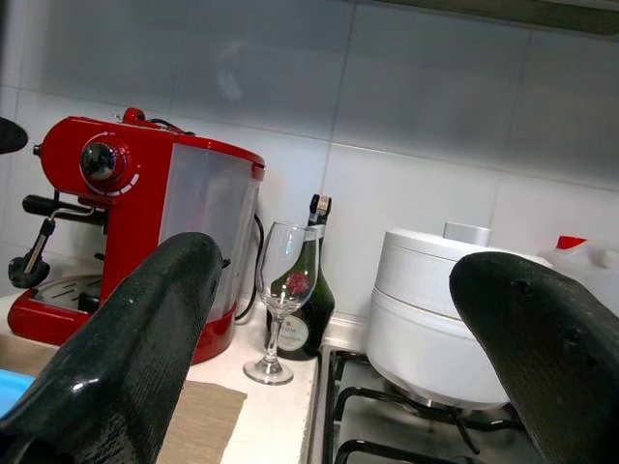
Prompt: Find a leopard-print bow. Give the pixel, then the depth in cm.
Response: I don't see any leopard-print bow in this image.

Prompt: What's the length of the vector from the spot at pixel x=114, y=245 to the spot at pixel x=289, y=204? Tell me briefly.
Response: Estimated: 28.8 cm.

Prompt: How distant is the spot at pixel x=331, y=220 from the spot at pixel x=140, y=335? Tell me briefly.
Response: They're about 59.7 cm apart.

